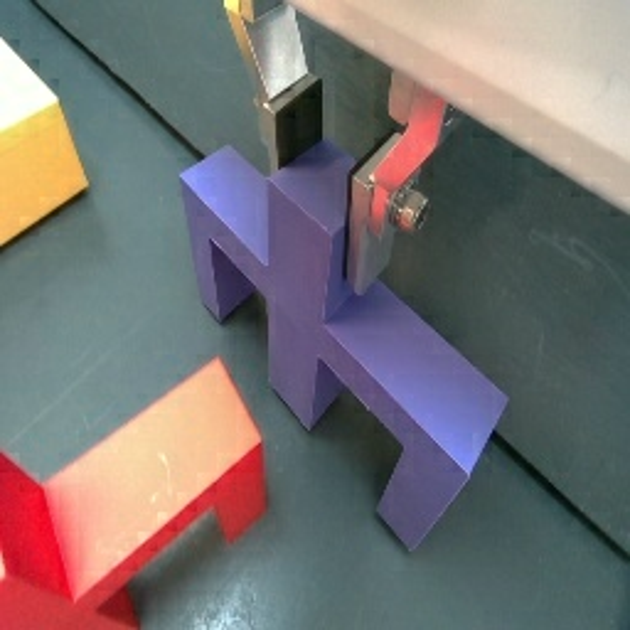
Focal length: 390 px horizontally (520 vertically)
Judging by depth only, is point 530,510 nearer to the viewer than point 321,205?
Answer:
Nope.
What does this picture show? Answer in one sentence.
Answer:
A robot gripper is at the raised middle part of a purple block with three legs, with a red block and a yellow block nearby on a dark surface.
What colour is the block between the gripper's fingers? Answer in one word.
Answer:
Purple
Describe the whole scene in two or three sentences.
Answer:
A purple block with three legs and a raised middle stands on a dark grey surface, with the gripper's two fingers on either side of its top. Part of a red block is at the lower left, and part of a yellow block is at the left edge. A pale, smooth part reaches across the upper right corner.
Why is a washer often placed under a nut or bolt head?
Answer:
It spreads the clamping force over a wider area and helps protect the surface.
